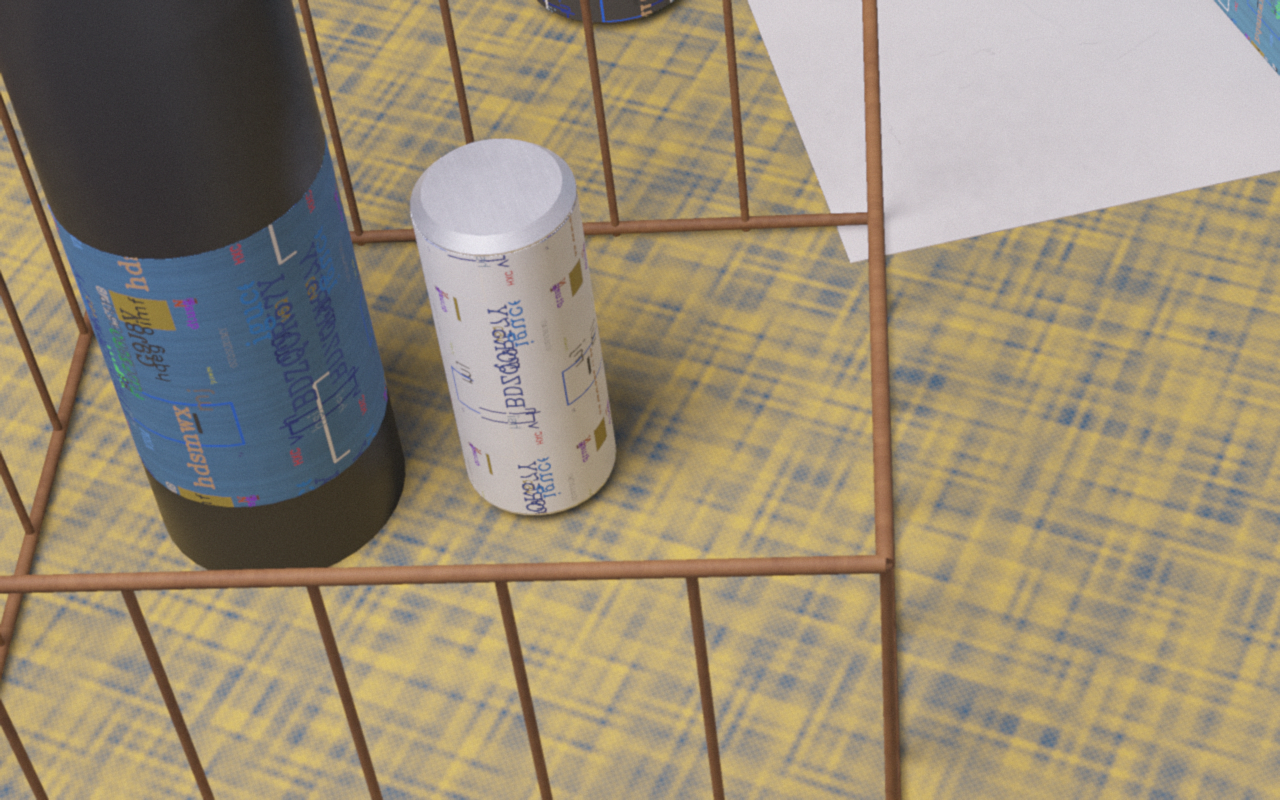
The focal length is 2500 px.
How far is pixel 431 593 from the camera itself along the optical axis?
2.791ft

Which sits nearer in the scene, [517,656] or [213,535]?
[517,656]

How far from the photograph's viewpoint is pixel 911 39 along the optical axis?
40.30 inches

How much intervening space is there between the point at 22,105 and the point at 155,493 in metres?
0.180

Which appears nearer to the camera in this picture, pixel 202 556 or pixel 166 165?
pixel 166 165

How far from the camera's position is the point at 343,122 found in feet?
3.354

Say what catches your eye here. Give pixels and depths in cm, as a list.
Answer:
- can (516, 323): 79.4 cm

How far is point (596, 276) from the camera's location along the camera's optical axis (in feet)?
3.109

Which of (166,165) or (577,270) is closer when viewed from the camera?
(166,165)

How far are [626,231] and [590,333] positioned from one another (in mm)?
141

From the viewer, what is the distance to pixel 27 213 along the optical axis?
100.2cm

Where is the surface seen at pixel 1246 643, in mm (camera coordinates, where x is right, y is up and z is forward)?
(196, -79, 805)

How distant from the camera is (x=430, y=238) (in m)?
0.778

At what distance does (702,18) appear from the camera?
1046mm

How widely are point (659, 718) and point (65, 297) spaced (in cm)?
31.4

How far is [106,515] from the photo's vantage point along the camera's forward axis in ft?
2.915

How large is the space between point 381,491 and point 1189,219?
322mm

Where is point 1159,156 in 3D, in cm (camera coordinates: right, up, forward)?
(20.0, 9.4, 96.3)
